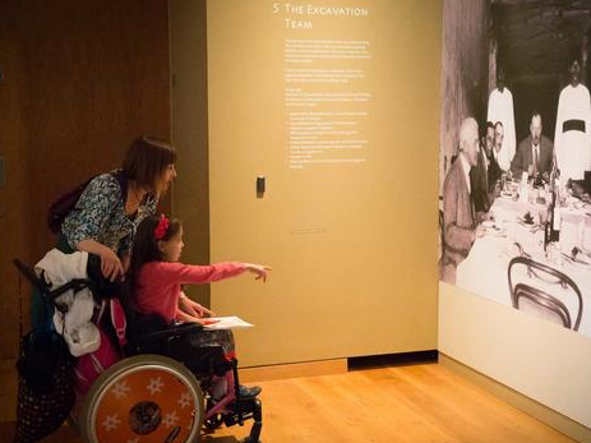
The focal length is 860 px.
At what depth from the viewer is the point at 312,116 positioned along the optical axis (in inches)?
199

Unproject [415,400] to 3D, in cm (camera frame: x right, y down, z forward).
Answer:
(67, 99, 476)

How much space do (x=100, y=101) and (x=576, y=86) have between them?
2.99 metres

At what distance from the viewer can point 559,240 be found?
4.13m

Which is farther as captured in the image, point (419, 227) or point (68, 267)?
point (419, 227)

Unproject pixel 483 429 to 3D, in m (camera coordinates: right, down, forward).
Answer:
(0.94, 1.05, 4.30)

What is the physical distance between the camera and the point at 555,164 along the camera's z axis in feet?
13.6

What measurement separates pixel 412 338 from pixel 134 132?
87.5 inches

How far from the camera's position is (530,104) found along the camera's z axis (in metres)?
4.34

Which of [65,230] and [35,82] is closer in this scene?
[65,230]

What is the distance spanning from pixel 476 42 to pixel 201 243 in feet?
6.45

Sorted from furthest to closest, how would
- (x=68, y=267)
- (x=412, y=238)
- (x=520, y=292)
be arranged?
(x=412, y=238) > (x=520, y=292) > (x=68, y=267)

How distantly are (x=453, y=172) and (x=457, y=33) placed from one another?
0.82 m

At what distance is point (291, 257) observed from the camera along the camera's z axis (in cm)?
511

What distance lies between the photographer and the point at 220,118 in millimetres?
4898

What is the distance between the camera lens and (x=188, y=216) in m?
5.26

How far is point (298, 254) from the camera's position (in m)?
5.12

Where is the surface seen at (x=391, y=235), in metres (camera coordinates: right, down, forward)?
(0.59, 0.09, 5.28)

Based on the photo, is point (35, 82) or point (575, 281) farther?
point (35, 82)

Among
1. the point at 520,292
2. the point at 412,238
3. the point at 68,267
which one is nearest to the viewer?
the point at 68,267

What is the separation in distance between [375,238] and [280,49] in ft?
4.16

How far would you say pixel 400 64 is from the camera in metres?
5.19

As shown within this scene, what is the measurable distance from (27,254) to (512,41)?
3221 mm
